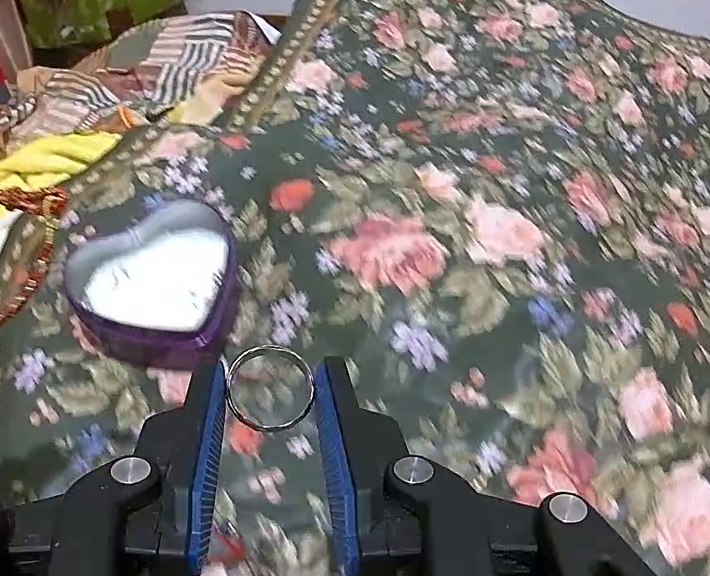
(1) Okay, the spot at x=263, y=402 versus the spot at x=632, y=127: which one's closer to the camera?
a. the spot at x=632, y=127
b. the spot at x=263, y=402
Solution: b. the spot at x=263, y=402
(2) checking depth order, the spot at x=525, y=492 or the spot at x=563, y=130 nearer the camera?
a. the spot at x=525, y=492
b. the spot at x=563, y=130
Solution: a. the spot at x=525, y=492
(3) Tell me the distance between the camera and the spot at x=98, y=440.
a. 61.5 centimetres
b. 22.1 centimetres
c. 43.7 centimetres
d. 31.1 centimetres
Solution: b. 22.1 centimetres
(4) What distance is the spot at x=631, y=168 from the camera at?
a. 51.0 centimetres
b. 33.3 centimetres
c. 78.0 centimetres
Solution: a. 51.0 centimetres
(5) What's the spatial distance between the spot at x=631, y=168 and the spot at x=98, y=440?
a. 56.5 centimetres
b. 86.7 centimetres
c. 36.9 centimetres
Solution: a. 56.5 centimetres
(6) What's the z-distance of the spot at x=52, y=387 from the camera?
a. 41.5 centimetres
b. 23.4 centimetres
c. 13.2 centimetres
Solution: b. 23.4 centimetres
